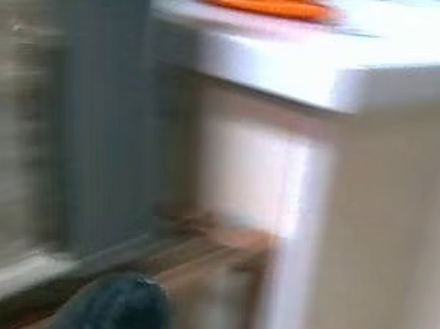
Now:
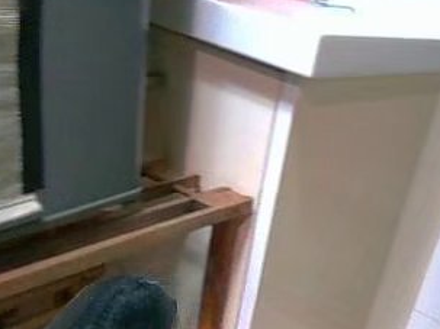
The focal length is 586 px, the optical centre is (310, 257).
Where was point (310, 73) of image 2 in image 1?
[336, 106]
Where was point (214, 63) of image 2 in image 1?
[238, 101]
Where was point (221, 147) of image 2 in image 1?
[245, 185]
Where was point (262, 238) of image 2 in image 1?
[292, 276]
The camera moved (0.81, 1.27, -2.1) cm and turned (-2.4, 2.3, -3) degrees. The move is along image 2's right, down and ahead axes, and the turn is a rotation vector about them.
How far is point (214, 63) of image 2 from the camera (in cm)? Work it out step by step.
In image 1: (238, 101)
Lens distortion: small
Without the rotation = (238, 101) rotated by (2.4, -2.3, 3) degrees = (222, 69)
Shift in x = 222 - 214 = 8 px, too small to triangulate
Depth by eye: about 54.7 cm
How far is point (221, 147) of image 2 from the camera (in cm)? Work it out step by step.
In image 1: (245, 185)
Lens distortion: small
Without the rotation = (245, 185) rotated by (2.4, -2.3, 3) degrees = (225, 156)
Shift in y = 156 - 147 = 9 px, too small to triangulate
Depth by eye: about 57.6 cm
